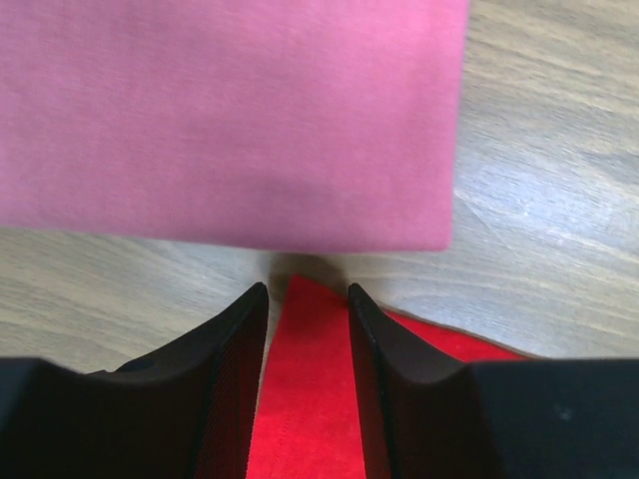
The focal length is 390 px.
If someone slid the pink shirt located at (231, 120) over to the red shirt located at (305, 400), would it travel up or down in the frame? Down.
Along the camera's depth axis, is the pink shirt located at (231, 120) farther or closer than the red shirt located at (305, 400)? Closer.
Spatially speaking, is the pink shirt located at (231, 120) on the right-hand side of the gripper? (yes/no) No.
